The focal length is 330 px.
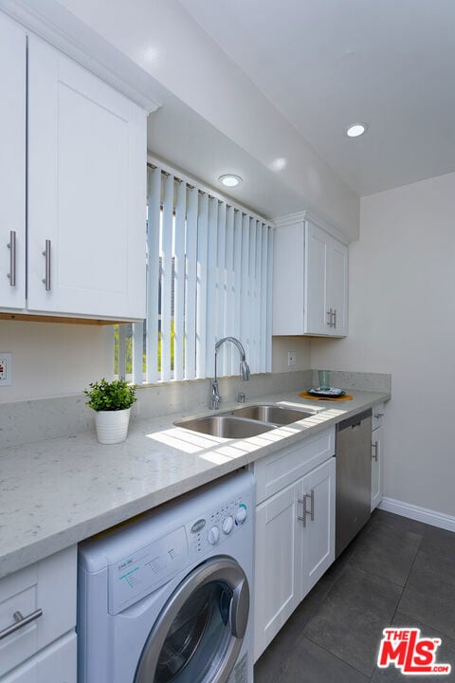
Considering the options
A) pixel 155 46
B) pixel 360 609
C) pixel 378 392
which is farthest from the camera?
pixel 378 392

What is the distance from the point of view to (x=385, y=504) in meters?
2.57

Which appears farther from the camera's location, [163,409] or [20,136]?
[163,409]

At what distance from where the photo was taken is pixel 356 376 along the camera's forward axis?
2.77 metres

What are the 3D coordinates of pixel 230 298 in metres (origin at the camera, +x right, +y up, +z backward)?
(0.02, 0.27, -2.07)

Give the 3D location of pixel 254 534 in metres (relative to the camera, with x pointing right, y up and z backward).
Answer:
(0.10, -0.71, -1.20)

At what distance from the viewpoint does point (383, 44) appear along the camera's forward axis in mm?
1384

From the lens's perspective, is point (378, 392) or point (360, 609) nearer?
point (360, 609)

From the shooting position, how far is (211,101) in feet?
4.30

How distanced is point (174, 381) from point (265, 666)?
4.11 feet

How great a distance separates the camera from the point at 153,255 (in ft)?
5.22

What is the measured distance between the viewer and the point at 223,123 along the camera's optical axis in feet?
4.47

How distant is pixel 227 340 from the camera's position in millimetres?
1903

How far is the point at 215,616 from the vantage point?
112 cm

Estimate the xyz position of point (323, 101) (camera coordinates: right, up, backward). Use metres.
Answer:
(0.50, 1.24, -1.68)

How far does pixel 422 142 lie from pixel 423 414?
6.05 feet

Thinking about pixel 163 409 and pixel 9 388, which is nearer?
pixel 9 388

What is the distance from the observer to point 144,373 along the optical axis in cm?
161

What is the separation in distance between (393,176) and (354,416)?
1798 mm

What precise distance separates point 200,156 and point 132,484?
1.45 m

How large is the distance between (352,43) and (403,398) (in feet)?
7.29

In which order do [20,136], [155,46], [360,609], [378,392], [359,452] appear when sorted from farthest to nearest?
1. [378,392]
2. [359,452]
3. [360,609]
4. [155,46]
5. [20,136]

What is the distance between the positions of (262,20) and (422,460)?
2.78 meters
